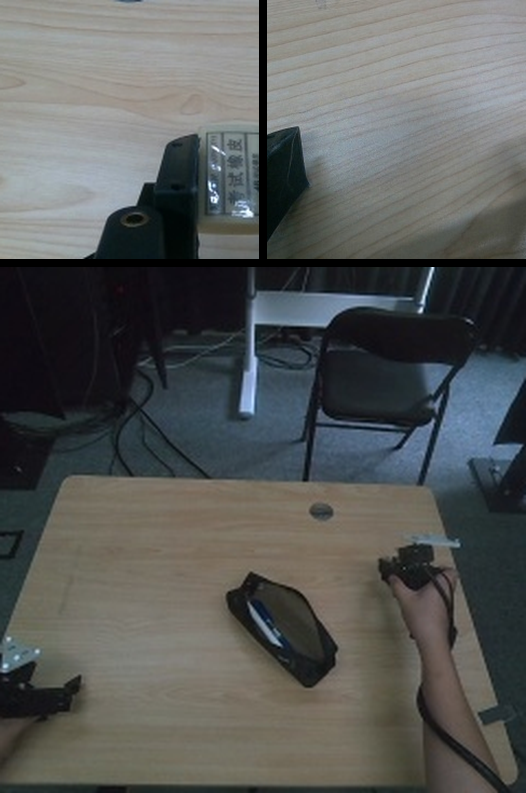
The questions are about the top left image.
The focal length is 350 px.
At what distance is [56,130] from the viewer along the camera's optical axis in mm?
201

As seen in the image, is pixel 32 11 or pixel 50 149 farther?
pixel 32 11

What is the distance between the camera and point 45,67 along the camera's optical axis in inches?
9.10

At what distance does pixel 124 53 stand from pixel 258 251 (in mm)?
142

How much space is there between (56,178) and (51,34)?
4.32 inches

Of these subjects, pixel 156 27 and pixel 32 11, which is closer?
pixel 156 27

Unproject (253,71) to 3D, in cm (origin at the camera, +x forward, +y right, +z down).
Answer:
(19.0, 7.0, -3.3)

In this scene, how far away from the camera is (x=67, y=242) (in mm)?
162

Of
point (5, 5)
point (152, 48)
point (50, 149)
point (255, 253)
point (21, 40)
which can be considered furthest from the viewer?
point (5, 5)

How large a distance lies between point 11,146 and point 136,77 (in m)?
0.08

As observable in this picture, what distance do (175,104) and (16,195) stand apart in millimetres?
92

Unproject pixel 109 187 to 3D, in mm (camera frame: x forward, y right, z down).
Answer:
(172, -9, 28)

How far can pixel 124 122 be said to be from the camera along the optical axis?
19.2 cm

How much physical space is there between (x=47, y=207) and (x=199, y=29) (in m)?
0.14

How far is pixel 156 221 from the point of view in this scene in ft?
0.23

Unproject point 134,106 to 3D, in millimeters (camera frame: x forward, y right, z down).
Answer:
(196, 4, -13)

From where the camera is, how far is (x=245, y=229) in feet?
0.28

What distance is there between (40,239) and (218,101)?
11.1cm

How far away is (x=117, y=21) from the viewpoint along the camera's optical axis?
0.24 m

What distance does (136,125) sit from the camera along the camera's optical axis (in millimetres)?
189

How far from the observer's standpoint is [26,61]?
0.782 feet

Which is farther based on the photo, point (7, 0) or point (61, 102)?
point (7, 0)

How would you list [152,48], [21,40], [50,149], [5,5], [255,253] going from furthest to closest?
1. [5,5]
2. [21,40]
3. [152,48]
4. [50,149]
5. [255,253]
